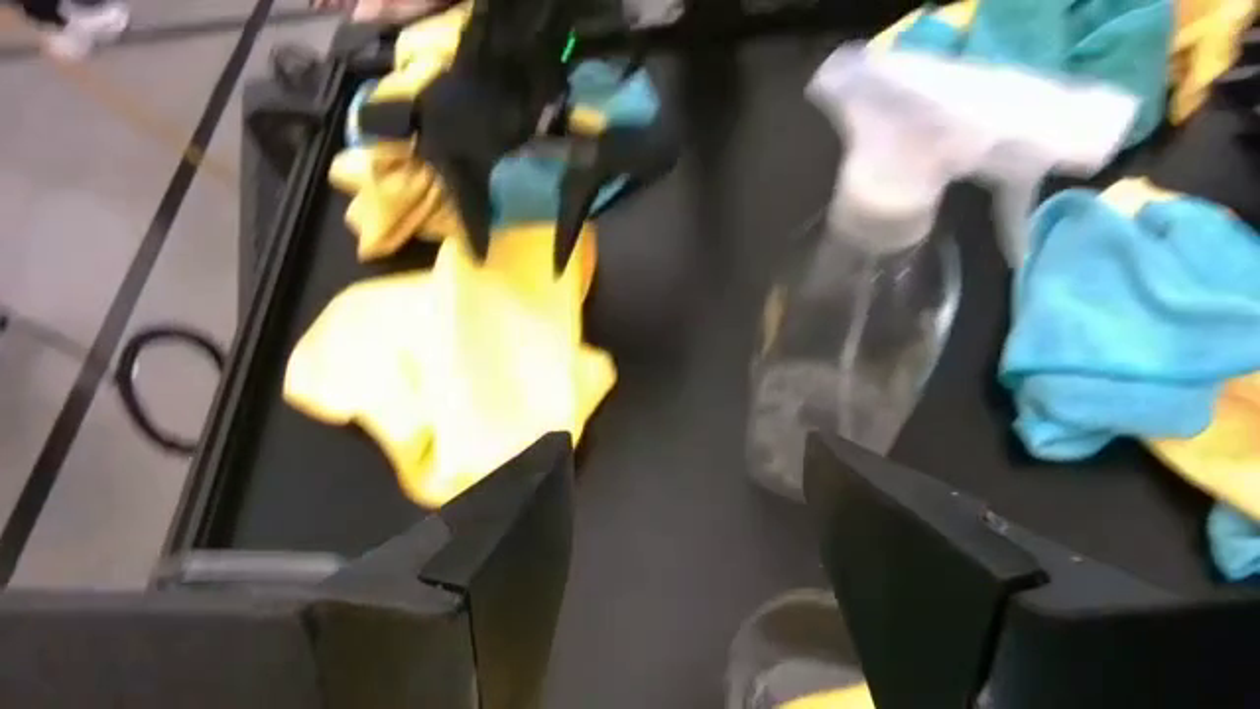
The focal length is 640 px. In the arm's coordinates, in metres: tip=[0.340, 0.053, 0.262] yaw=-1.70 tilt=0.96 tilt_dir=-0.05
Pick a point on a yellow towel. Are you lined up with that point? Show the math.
Yellow towel: pixel (443, 361)
Spot straight below the gripper: (716, 693)
Offset right in the image ≈ -0.156 m
Offset up in the image ≈ 0.182 m
Image right, in the arm's axes = (cos(yaw), sin(yaw)) = (cos(-1.70), sin(-1.70)) = (-0.129, -0.992)
Image up, in the arm's axes = (-sin(yaw), cos(yaw)) = (0.992, -0.129)
Move = offset right · image right + offset up · image up = -0.156 · (-0.129, -0.992) + 0.182 · (0.992, -0.129) = (0.201, 0.131) m
Goal = tip + move = (0.340, 0.053) + (0.201, 0.131) = (0.541, 0.184) m
Distance to move = √(0.201² + 0.131²) = 0.240 m
Lined up (within 0.02 m)? 0.240 ≥ 0.02, so no
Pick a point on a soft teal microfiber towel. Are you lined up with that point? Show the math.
Soft teal microfiber towel: pixel (1134, 302)
Spot straight below the gripper: (716, 693)
Offset right in the image ≈ 0.243 m
Offset up in the image ≈ 0.178 m
Image right, in the arm's axes = (cos(yaw), sin(yaw)) = (cos(-1.70), sin(-1.70)) = (-0.129, -0.992)
Image up, in the arm's axes = (-sin(yaw), cos(yaw)) = (0.992, -0.129)
Move = offset right · image right + offset up · image up = 0.243 · (-0.129, -0.992) + 0.178 · (0.992, -0.129) = (0.145, -0.264) m
Goal = tip + move = (0.340, 0.053) + (0.145, -0.264) = (0.485, -0.211) m
Distance to move = √(0.145² + (-0.264)²) = 0.301 m
Lined up (within 0.02 m)? 0.301 ≥ 0.02, so no
